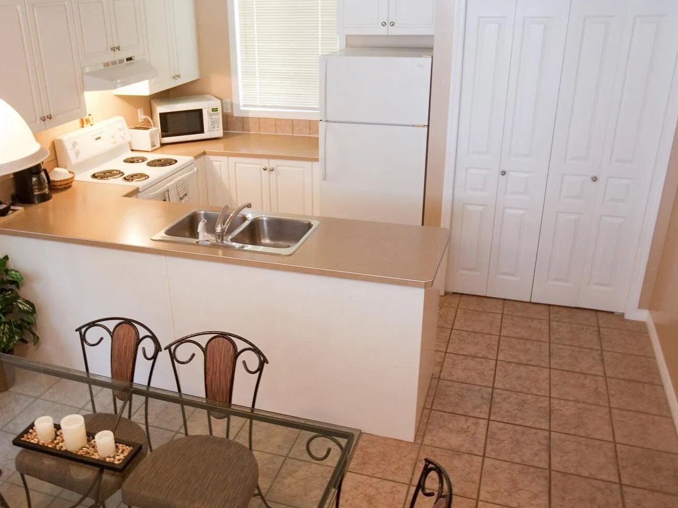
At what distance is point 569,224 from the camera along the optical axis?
14.8ft

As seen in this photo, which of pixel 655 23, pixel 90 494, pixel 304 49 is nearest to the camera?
pixel 90 494

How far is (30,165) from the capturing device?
5.92 feet

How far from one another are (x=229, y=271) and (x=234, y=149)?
2177 mm

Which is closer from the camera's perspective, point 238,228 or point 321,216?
point 238,228

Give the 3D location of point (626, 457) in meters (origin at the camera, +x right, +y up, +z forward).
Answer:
(1.41, -1.01, 3.32)

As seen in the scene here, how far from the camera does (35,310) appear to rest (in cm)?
369

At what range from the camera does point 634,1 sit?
3.94m

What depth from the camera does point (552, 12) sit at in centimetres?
407

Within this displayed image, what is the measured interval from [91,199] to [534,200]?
291cm

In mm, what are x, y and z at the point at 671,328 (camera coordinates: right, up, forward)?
(1880, -426, 3879)

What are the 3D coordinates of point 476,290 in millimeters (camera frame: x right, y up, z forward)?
(998, -271, 4876)

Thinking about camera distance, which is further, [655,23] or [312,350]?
[655,23]

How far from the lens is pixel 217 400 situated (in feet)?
8.69

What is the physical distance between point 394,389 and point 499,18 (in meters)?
2.41

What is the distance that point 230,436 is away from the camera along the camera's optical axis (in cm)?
232

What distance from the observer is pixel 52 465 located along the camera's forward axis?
2.13 m

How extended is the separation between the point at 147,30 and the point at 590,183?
3306 mm

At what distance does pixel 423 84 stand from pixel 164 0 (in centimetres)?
217

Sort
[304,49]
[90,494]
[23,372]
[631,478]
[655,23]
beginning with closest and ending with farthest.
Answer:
[90,494], [23,372], [631,478], [655,23], [304,49]

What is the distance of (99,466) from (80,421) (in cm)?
19

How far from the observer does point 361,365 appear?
3.29 m

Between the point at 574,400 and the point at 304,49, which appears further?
the point at 304,49
